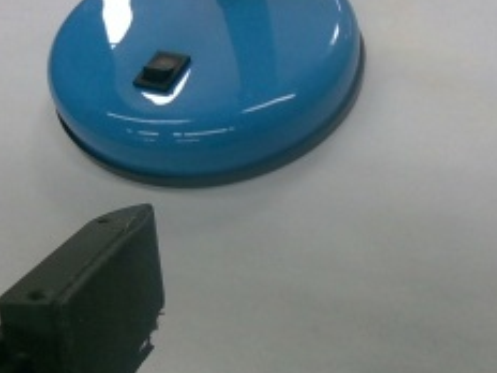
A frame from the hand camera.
[request] please estimate depth for the black rocker switch
Round it.
[reply] 0.18 m
